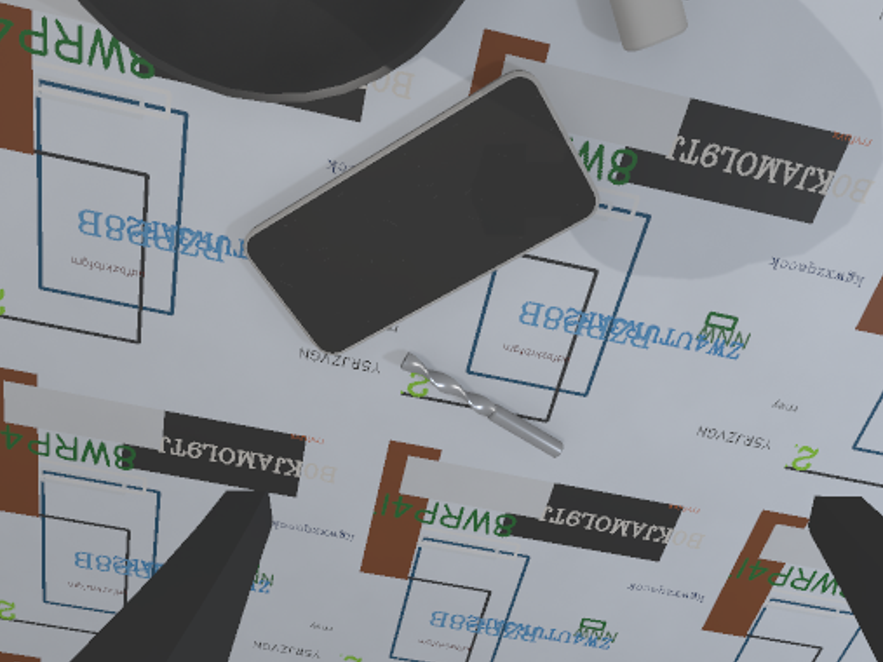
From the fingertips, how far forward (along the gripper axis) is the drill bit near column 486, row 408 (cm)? 19.2cm
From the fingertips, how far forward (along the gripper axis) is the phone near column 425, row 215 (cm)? 18.8cm
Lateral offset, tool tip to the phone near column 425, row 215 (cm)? 3.1cm to the left
